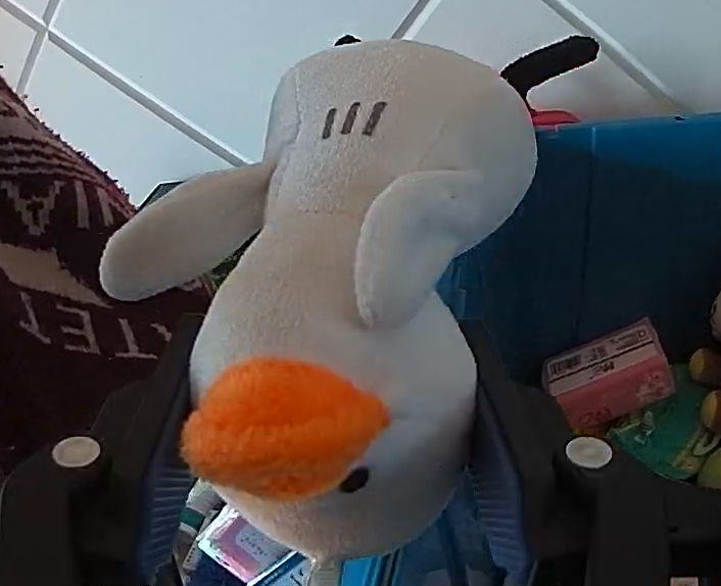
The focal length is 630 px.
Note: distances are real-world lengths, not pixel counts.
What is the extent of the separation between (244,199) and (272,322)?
4.2 centimetres

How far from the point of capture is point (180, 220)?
0.412 feet

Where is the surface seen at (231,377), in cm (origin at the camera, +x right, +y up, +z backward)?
(-1.7, -1.2, -8.5)

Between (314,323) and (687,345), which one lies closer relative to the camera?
(314,323)

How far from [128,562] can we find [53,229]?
0.124 m

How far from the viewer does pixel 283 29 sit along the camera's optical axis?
0.724 meters

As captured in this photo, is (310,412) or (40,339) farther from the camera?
(40,339)

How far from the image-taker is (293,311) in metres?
0.092

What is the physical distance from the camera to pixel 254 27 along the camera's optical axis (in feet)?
2.382

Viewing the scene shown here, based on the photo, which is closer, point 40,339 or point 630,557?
point 630,557

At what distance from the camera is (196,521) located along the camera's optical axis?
577mm

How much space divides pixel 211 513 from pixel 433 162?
55.3 cm

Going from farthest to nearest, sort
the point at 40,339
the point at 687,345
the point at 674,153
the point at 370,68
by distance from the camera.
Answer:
the point at 687,345
the point at 674,153
the point at 40,339
the point at 370,68

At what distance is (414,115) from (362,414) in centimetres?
6.1

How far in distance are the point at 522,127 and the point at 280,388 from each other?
8.4cm

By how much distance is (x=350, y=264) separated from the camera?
0.097m

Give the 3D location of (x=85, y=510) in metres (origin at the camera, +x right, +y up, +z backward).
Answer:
(-0.035, -0.030, -0.074)

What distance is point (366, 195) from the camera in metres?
0.107

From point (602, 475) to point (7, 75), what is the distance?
98.5cm

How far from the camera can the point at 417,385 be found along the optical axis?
3.57 inches

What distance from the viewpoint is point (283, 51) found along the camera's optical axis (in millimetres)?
743

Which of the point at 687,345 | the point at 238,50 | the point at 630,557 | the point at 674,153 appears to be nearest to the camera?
the point at 630,557

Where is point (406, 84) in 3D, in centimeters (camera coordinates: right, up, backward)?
(0.9, 4.1, -11.9)
